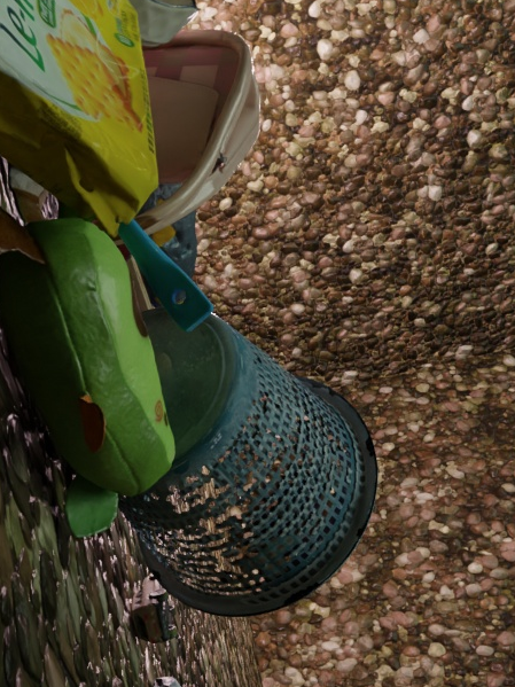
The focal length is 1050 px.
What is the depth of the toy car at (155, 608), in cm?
93.1
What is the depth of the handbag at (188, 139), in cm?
85.6
